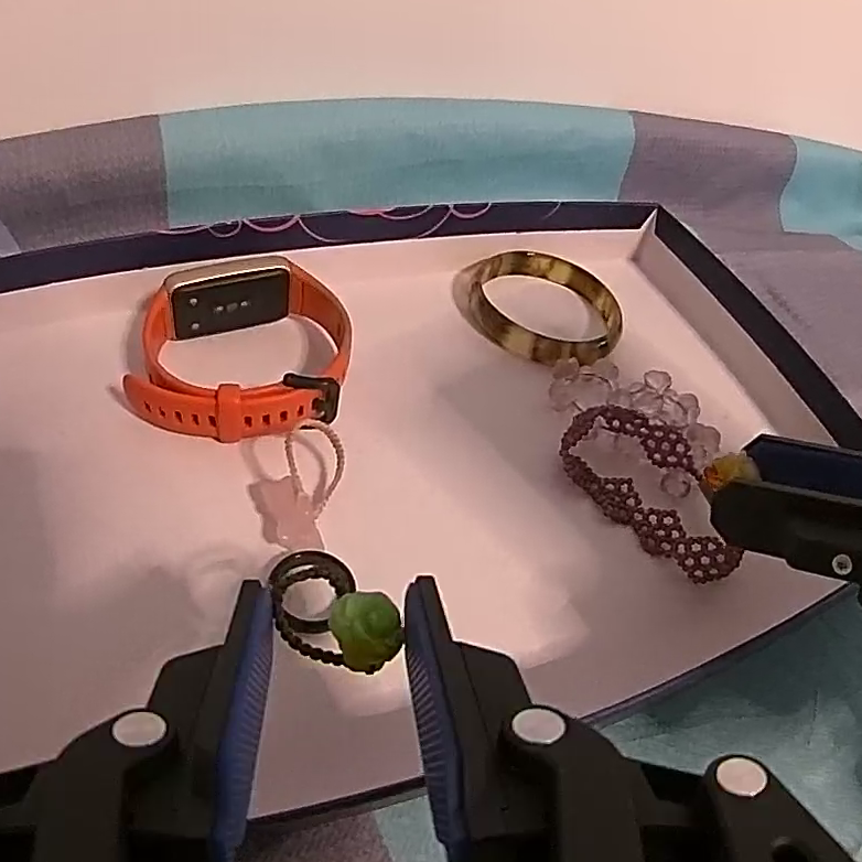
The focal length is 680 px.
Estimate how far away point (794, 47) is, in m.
0.329
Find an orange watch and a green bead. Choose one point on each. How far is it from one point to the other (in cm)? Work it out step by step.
Orange watch: pixel (209, 300), depth ~ 21.8 cm
Green bead: pixel (363, 618), depth ~ 11.8 cm
Gap in the image plane ~ 8.9 cm
Depth gap = 21.8 - 11.8 = 10.0 cm
Distance = sqrt(gap in the image plane**2 + depth gap**2) = sqrt(8.9**2 + 10.0**2) = 13.4 cm
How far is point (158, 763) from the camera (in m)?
0.074
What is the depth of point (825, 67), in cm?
34.7
